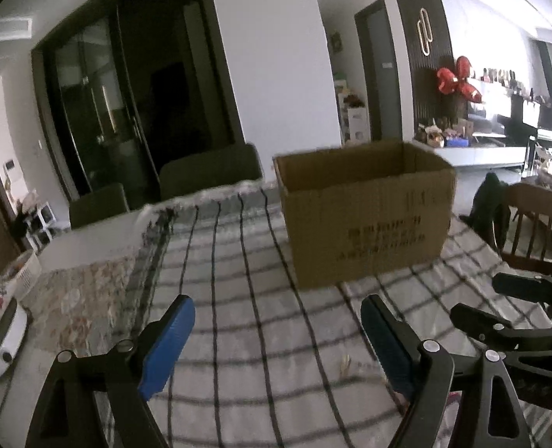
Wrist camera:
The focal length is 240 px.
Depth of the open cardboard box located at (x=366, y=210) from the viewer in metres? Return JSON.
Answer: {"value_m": 0.26}
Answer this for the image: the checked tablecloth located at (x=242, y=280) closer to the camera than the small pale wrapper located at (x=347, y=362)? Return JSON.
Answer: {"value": false}
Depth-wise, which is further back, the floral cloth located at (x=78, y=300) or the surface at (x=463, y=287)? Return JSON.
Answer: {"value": "floral cloth located at (x=78, y=300)"}
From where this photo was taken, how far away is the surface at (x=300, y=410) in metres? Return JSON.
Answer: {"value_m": 0.18}
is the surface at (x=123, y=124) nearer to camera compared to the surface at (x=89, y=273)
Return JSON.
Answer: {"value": false}
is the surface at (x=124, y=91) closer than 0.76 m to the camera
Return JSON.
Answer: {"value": false}
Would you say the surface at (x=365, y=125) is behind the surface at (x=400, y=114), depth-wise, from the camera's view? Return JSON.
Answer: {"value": true}
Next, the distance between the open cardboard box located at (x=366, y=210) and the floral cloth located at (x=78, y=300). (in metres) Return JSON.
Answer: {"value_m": 0.59}
